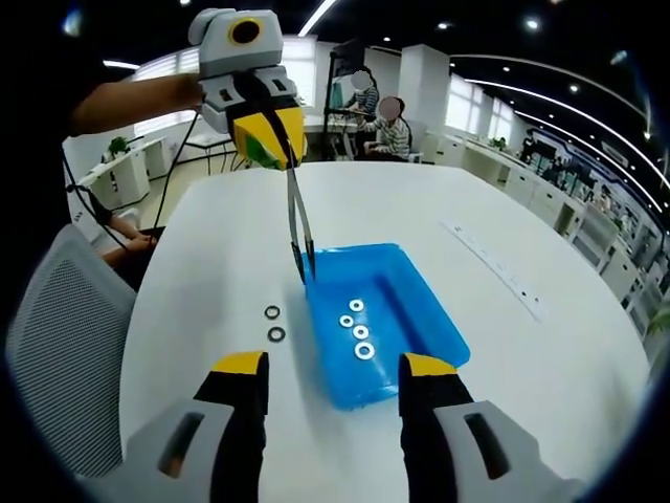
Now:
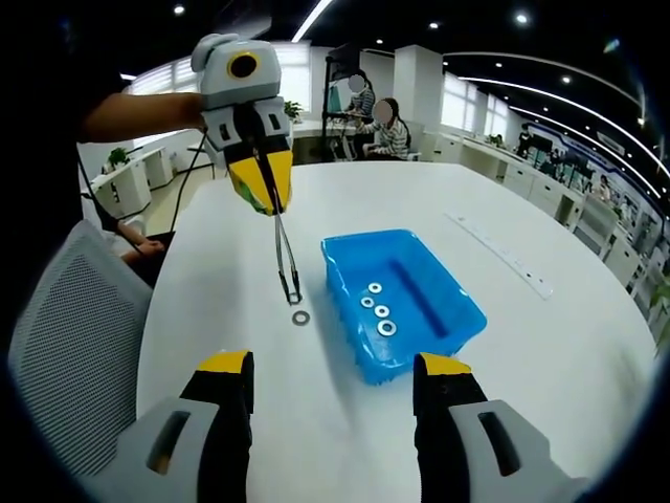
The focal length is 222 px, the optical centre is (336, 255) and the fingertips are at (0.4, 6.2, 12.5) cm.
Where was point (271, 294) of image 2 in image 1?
[250, 307]
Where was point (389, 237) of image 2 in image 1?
[377, 251]
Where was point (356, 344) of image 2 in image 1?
[329, 367]
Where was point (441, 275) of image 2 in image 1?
[427, 296]
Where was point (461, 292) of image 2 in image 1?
[445, 319]
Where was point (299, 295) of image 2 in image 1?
[277, 309]
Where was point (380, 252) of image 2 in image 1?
[366, 266]
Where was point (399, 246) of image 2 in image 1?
[386, 261]
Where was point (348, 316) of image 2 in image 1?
[324, 336]
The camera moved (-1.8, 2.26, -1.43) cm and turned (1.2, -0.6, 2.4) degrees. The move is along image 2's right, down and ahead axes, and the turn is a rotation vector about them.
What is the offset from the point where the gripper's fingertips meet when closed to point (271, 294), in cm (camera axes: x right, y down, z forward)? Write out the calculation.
In image 1: (250, 307)
Lens distortion: too large to triangulate
Depth by eye ≈ 25.8 cm
Right of the camera ≈ -7.9 cm
Down from the camera ≈ 4.7 cm
From the fingertips = (right, down, depth) - fingertips = (-7.9, 4.7, 25.8) - (0.4, 6.2, 12.5) = (-8.3, -1.5, 13.3) cm
Would the fingertips close on that exact spot? no
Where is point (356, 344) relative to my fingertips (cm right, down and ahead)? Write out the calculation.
In image 1: (329, 367)
Lens distortion: too large to triangulate
Depth by eye ≈ 18.1 cm
Right of the camera ≈ 1.7 cm
Down from the camera ≈ 7.7 cm
From the fingertips = (right, down, depth) - fingertips = (1.7, 7.7, 18.1) - (0.4, 6.2, 12.5) = (1.3, 1.5, 5.6) cm
Would the fingertips close on that exact spot? no
